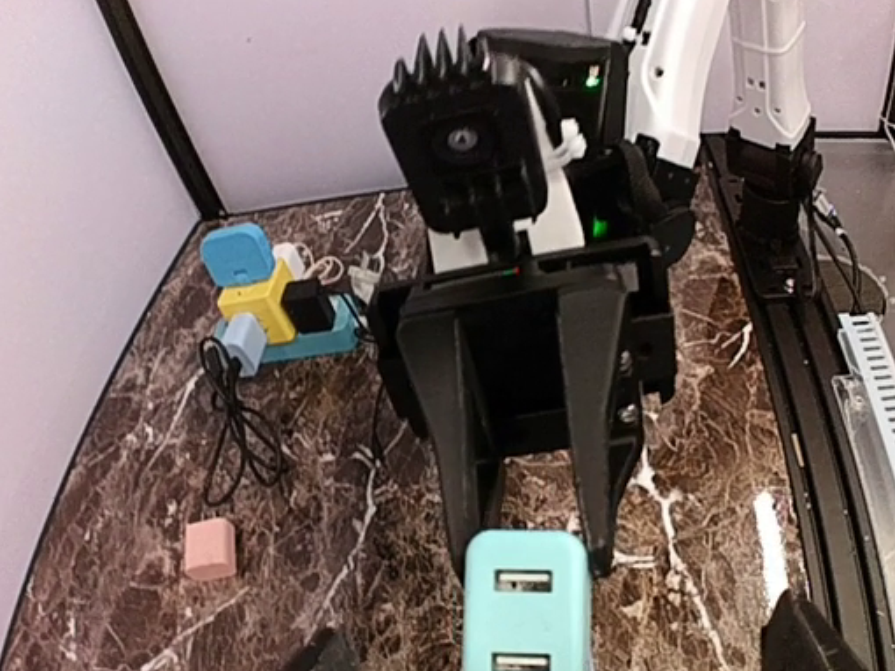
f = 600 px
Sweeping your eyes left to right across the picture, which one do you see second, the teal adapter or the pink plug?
the teal adapter

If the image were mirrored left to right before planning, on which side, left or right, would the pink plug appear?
right

